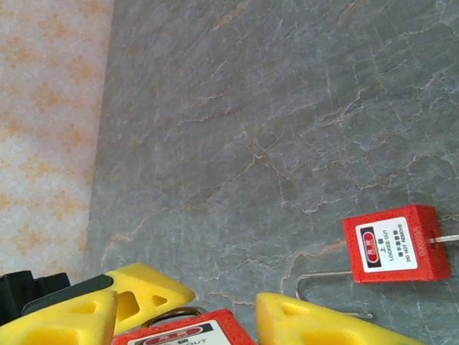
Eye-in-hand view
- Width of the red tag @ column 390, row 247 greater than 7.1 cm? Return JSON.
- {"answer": false}
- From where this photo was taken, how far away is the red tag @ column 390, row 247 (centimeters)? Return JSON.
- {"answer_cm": 19.4}
